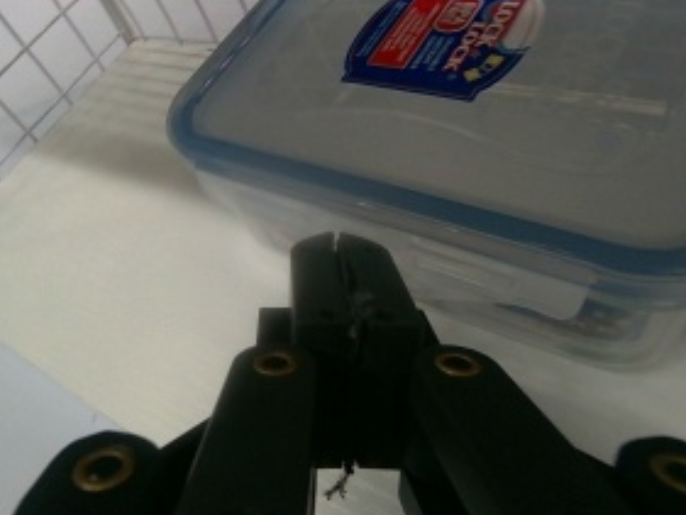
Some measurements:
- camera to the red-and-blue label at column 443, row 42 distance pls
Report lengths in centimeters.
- About 11.9 cm.
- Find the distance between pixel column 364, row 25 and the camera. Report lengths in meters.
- About 0.130 m.
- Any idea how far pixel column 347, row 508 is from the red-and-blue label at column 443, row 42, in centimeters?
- About 9.9 cm.
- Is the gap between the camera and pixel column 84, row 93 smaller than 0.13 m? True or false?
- False.
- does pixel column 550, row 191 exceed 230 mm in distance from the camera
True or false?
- False.
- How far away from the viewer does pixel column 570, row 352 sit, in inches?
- About 5.0 in.
